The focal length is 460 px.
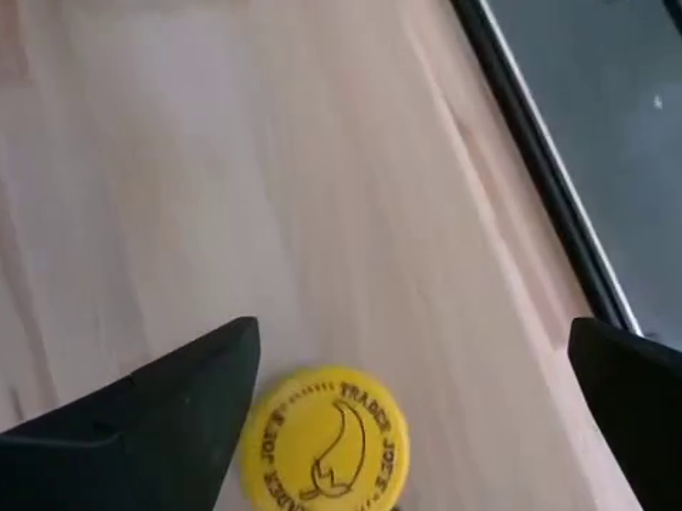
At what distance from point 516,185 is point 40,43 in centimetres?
44.8

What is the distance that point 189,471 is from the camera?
0.076 m

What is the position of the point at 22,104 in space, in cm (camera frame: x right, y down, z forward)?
(-26.4, -12.6, 39.9)

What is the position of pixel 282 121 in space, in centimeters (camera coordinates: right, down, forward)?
(-3.3, -7.7, 26.8)

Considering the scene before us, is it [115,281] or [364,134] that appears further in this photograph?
[115,281]

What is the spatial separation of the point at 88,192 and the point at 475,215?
310 mm

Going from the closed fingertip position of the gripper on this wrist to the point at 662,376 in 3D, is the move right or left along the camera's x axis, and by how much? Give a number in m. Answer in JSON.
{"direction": "right", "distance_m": 0.035}

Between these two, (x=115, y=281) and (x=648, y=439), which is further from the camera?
(x=115, y=281)

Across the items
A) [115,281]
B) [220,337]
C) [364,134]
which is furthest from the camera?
[115,281]

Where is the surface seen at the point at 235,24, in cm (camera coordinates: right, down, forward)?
(-6.3, -13.8, 28.0)

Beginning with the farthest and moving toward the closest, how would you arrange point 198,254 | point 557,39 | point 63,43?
point 557,39 > point 63,43 > point 198,254

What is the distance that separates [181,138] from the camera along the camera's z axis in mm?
258

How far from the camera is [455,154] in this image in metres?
0.280

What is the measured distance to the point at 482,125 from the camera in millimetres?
454

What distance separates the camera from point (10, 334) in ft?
1.169

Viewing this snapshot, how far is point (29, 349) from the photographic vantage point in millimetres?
355

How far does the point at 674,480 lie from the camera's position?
0.070m

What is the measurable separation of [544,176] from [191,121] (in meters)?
0.331

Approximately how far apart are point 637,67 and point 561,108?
1.223 feet

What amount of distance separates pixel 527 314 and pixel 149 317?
204mm

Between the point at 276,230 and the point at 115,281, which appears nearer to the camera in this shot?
the point at 276,230

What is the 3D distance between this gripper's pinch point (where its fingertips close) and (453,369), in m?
0.151

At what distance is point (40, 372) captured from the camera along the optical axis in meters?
0.353

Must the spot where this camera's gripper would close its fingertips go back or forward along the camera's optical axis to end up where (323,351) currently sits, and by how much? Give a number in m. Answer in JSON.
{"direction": "forward", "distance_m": 0.131}

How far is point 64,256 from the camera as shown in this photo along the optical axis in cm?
37.4

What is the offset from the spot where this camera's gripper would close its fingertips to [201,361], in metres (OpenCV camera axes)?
(-0.043, -0.001, -0.027)

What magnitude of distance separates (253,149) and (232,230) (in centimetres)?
4.9
